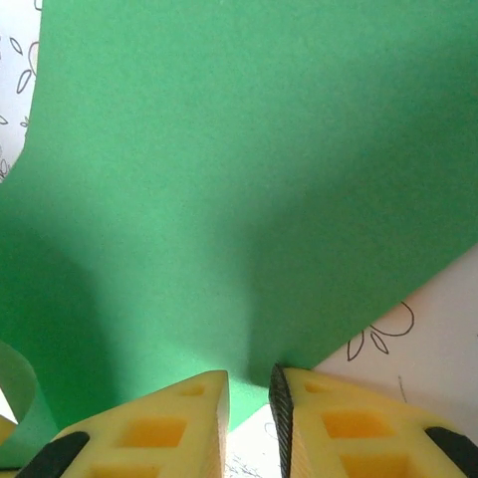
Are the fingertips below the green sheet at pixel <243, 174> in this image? Yes.
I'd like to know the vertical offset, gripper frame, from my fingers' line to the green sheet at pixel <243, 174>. Around 5.1 cm up, I think.
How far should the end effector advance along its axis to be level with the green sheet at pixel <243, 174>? The green sheet at pixel <243, 174> is 0.6 cm ahead.
